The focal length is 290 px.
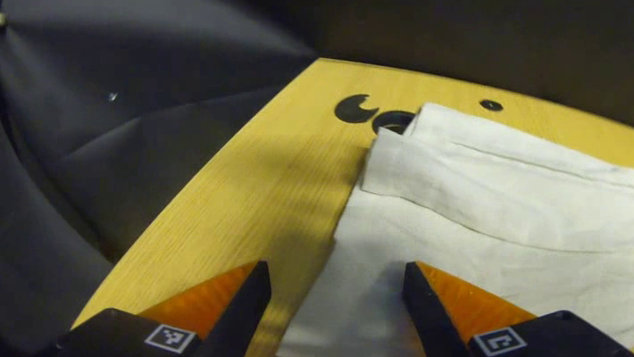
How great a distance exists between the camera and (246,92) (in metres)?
0.377

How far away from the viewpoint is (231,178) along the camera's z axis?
8.39 inches

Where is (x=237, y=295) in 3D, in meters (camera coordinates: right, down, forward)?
(-0.036, 0.060, 0.114)

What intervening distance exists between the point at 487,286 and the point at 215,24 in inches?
15.36

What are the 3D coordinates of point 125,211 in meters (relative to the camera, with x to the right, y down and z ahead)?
(-0.343, 0.076, 0.426)

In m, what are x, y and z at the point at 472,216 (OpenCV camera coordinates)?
(0.097, 0.030, 0.160)

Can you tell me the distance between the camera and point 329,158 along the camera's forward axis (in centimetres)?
22.4

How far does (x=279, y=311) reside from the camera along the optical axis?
0.456ft

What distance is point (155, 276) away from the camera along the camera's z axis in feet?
0.492

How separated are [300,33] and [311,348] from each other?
0.349m

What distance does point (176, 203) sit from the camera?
197 mm

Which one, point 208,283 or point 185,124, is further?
point 185,124

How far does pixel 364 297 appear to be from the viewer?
0.448 feet

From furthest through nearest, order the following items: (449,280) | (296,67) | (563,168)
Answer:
1. (296,67)
2. (563,168)
3. (449,280)

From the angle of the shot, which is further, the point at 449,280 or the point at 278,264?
the point at 278,264

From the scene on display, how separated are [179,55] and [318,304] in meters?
0.357

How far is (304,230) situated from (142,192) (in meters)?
0.385

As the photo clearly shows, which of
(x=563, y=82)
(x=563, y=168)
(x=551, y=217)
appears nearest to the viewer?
(x=551, y=217)

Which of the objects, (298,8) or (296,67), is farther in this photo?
(296,67)

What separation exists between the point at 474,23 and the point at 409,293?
0.280 metres

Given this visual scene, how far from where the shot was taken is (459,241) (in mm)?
151

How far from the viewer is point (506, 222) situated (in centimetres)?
15.3

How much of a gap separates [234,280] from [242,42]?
0.314 m
